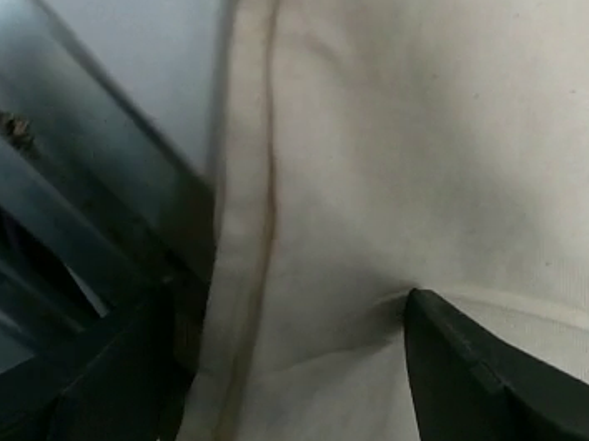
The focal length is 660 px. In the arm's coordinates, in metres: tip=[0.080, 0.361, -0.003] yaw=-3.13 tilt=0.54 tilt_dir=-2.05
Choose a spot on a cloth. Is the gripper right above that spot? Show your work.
Cloth: at (528, 89)
Where the gripper would land: (276, 293)
Offset right in the image ≈ 0.053 m
Offset up in the image ≈ 0.046 m
Image right, in the arm's axes = (cos(yaw), sin(yaw)) = (cos(-3.13), sin(-3.13)) = (-1.000, -0.012)
Image up, in the arm's axes = (-sin(yaw), cos(yaw)) = (0.012, -1.000)
Move = offset right · image right + offset up · image up = 0.053 · (-1.000, -0.012) + 0.046 · (0.012, -1.000) = (-0.052, -0.047) m
New position = tip + move = (0.080, 0.361) + (-0.052, -0.047) = (0.028, 0.314) m
Length of the move = √((-0.052)² + (-0.047)²) = 0.070 m
Lined up (within 0.02 m)? 0.070 ≥ 0.02, so no
